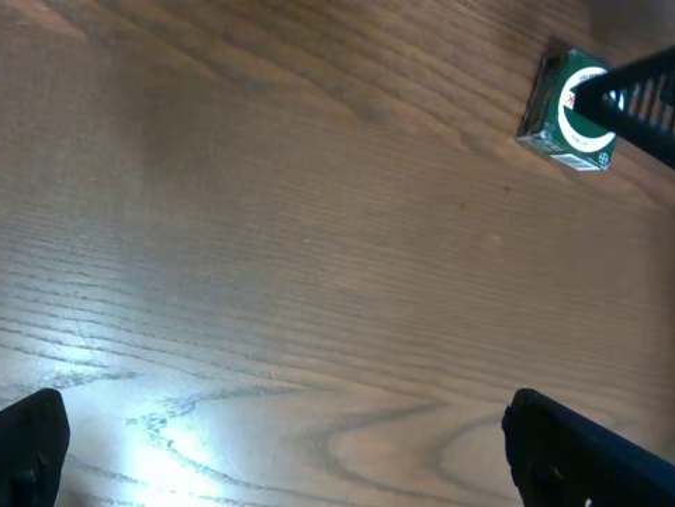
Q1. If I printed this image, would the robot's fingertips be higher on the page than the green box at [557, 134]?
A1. no

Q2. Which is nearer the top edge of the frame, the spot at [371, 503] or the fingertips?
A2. the fingertips

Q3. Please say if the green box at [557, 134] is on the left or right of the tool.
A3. right

